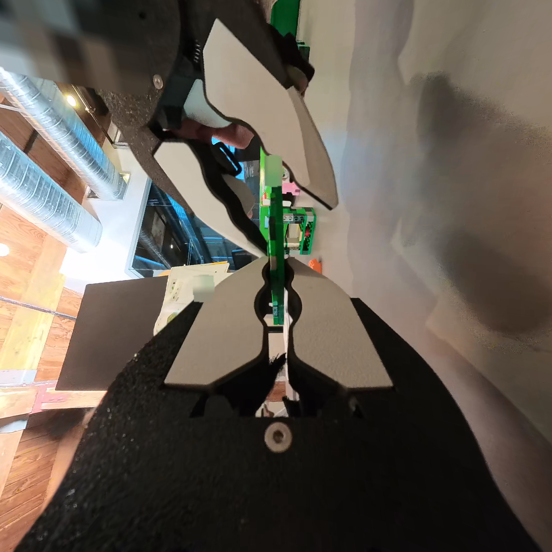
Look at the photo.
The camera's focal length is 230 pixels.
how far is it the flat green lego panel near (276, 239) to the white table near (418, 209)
Roughly 7 centimetres.

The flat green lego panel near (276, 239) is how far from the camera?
The depth is 10 centimetres.

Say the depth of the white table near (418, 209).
Looks like 12 centimetres.

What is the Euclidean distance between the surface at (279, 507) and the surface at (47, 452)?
Just about 457 centimetres.

